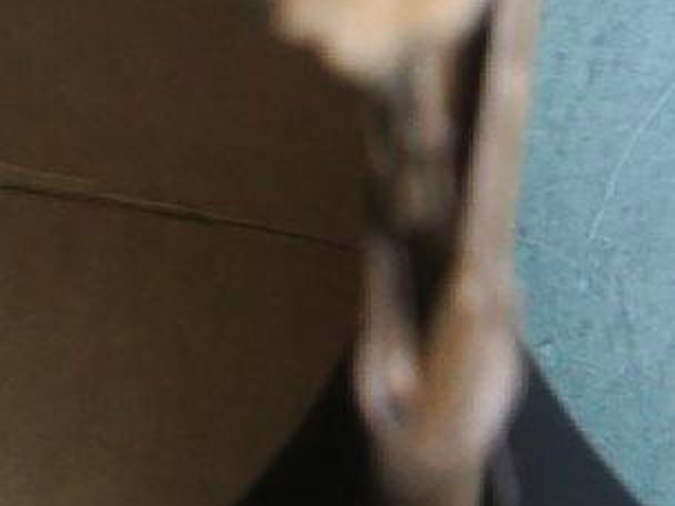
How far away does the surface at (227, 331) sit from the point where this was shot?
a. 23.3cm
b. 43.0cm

a

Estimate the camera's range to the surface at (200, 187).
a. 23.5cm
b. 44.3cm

a

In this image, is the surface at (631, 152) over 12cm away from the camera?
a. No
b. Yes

b

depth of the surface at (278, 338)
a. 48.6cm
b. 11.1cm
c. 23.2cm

c

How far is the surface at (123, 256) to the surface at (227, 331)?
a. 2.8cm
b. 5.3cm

a

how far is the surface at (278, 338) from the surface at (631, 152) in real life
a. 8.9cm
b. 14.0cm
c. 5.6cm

a

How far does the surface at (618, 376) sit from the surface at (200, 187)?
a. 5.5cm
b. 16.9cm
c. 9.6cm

c

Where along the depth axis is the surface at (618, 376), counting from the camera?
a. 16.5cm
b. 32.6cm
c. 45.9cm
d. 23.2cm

d

